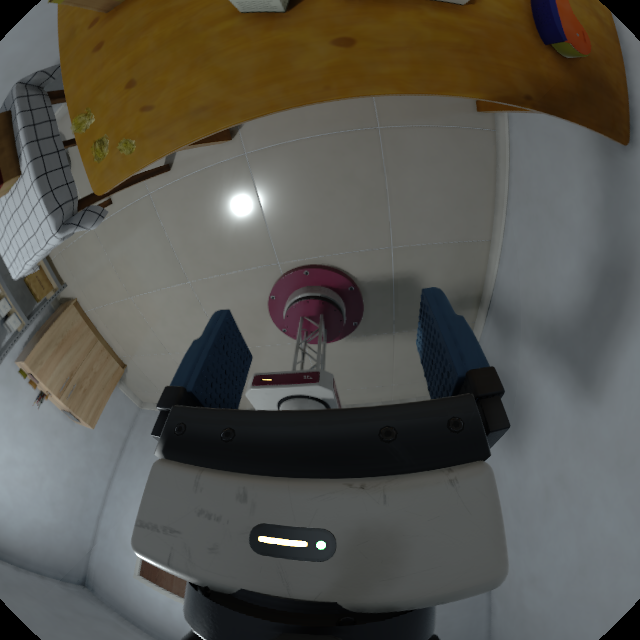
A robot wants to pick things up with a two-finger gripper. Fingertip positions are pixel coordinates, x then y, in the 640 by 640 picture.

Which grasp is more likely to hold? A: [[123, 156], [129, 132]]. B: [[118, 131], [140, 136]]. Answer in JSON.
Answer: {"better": "A", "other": "slips"}

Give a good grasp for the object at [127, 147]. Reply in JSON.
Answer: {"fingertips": [[127, 155], [133, 134]]}

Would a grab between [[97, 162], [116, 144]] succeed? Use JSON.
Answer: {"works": true}

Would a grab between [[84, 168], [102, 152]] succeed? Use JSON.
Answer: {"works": false, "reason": "finger_hits_object"}

